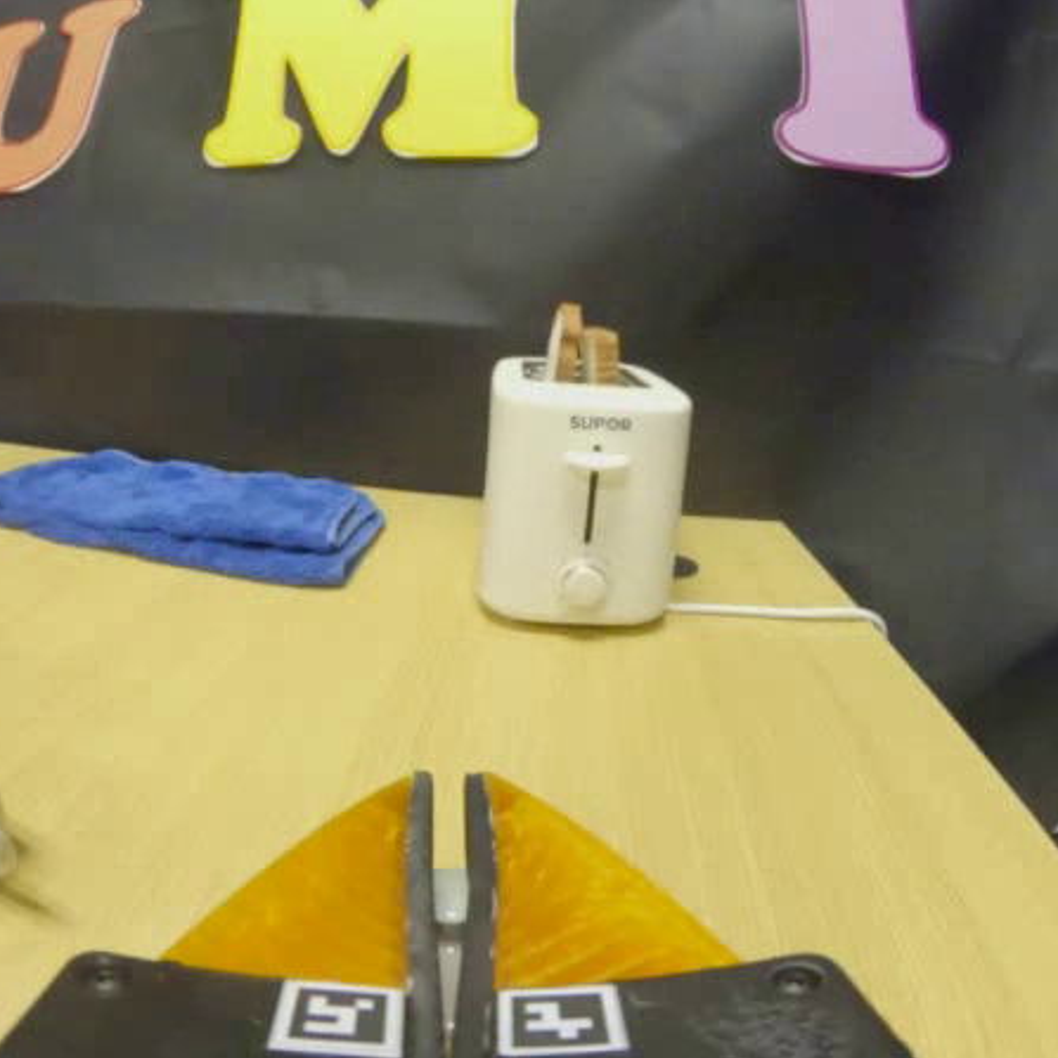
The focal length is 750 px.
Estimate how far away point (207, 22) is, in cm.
69.1
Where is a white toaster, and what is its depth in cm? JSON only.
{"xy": [585, 441], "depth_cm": 44.5}
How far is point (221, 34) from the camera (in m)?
0.689
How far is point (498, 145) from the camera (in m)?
0.646
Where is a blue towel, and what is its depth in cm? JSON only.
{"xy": [237, 524], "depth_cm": 56.4}
